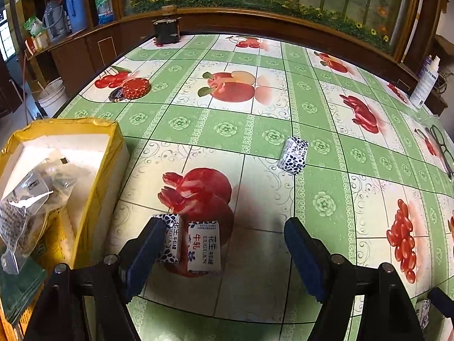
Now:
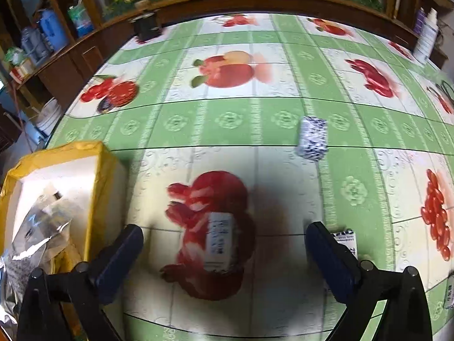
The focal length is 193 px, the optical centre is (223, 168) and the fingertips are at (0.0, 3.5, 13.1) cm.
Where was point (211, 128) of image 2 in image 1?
[209, 133]
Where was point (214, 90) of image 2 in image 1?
[217, 102]
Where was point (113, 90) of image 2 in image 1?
[127, 83]
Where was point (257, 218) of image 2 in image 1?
[236, 212]
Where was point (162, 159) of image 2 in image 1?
[162, 150]
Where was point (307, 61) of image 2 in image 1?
[304, 91]
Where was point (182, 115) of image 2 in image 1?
[186, 117]
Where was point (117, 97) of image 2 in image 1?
[130, 90]
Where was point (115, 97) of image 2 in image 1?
[128, 90]
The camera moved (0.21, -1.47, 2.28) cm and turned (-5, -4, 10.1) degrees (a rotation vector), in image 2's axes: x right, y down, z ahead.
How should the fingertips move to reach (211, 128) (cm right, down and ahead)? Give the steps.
In image 1: (209, 133)
Lens distortion: small
Without the rotation = (209, 133) rotated by (5, 4, -10.1) degrees = (215, 117)
Disparity in y = 117 - 128 = -11 px
Pixels from centre = 117 - 168 = -51 px
Depth = (focal length * move down - pixels from centre * move ahead) / disparity = (193 * (-1.47) - (-51) * 2.28) / (-11) = (-283.71 - (-116.28)) / (-11) = -167.43 / (-11) = 15.2 cm
Right of the camera = (x - centre x) * depth / focal length = (211 - 223) * 15.2 / 193 = -0.9 cm
Down from the camera = (y - centre y) * depth / focal length = (128 - 168) * 15.2 / 193 = -3.2 cm
From the fingertips = (right, down, depth) - fingertips = (-0.9, -3.2, 15.2) - (0.0, 3.5, 13.1) = (-0.9, -6.7, 2.1) cm
If I closed now, would that point be between the fingertips? no
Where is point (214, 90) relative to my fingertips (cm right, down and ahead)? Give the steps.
In image 1: (217, 102)
Lens distortion: small
Without the rotation = (217, 102) rotated by (5, 4, -10.1) degrees = (217, 84)
Disparity in y = 84 - 90 = -6 px, too small to triangulate
Depth by eye: about 18.5 cm
Right of the camera: about -0.9 cm
Down from the camera: about -7.9 cm
From the fingertips = (right, down, depth) - fingertips = (-0.9, -7.9, 18.5) - (0.0, 3.5, 13.1) = (-0.9, -11.4, 5.4) cm
If I closed now, would that point be between the fingertips? no
